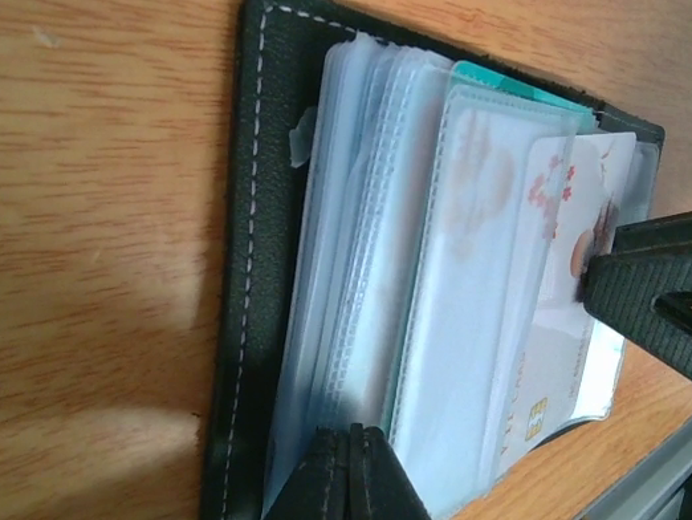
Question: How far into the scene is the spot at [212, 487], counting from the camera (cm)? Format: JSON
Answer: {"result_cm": 8.8}

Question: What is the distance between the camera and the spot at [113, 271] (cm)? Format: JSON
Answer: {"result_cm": 7.2}

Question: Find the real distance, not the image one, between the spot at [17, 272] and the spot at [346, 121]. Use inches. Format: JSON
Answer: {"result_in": 1.9}

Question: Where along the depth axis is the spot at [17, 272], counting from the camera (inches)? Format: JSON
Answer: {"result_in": 2.6}

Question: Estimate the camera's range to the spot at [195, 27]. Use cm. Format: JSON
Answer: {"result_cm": 7.2}

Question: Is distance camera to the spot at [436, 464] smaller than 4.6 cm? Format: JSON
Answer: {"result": false}

